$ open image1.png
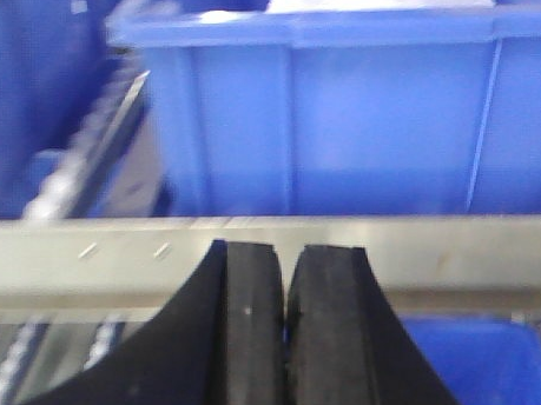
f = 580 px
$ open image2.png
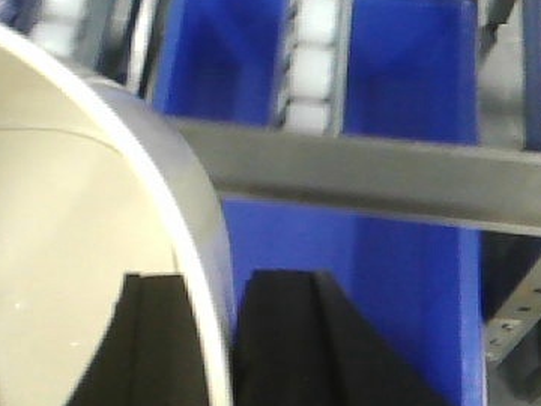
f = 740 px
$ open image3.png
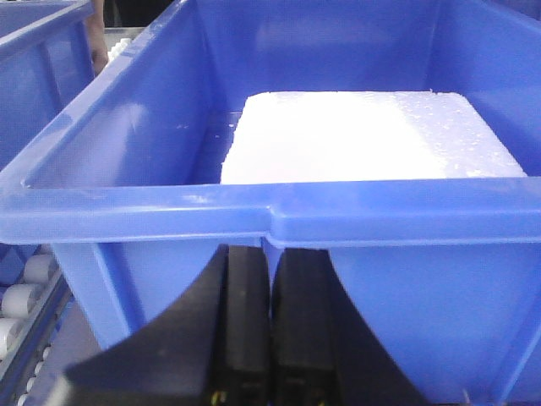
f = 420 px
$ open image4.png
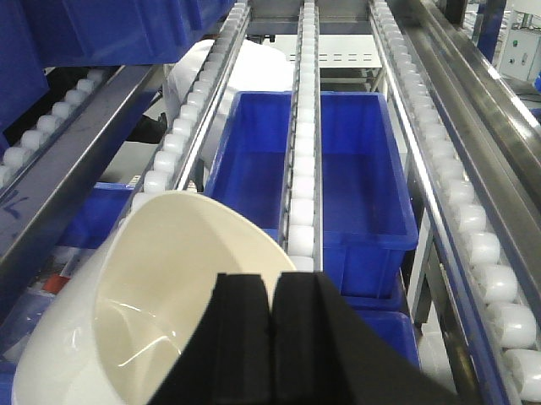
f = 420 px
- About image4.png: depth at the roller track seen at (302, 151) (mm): 458
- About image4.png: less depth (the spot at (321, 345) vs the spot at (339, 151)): spot at (321, 345)
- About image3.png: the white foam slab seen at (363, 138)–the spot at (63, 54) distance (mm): 379
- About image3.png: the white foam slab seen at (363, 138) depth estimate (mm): 393
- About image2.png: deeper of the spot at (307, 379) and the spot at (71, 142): spot at (71, 142)
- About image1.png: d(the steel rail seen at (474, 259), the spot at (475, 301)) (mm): 37
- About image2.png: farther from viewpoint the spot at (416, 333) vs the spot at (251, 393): spot at (416, 333)
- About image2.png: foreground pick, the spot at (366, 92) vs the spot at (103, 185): spot at (103, 185)
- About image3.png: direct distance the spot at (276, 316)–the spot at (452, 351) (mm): 179
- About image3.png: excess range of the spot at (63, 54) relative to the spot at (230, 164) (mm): 164
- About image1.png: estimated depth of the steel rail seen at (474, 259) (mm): 452
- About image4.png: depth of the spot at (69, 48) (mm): 580
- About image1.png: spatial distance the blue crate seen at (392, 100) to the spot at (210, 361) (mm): 350
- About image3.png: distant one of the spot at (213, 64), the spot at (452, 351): spot at (213, 64)
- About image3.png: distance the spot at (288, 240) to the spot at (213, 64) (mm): 472
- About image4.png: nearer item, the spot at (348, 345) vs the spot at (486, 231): spot at (348, 345)
